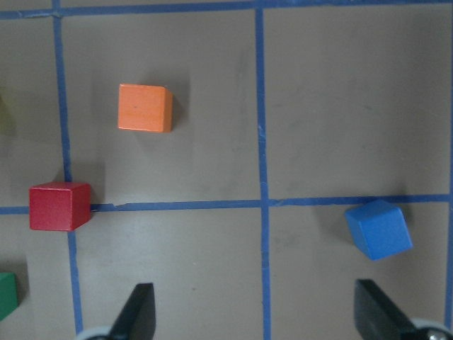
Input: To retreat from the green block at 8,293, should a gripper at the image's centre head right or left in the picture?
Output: right
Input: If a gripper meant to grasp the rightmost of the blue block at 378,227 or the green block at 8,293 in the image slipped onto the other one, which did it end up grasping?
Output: the green block
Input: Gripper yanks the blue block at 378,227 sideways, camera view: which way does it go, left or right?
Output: left
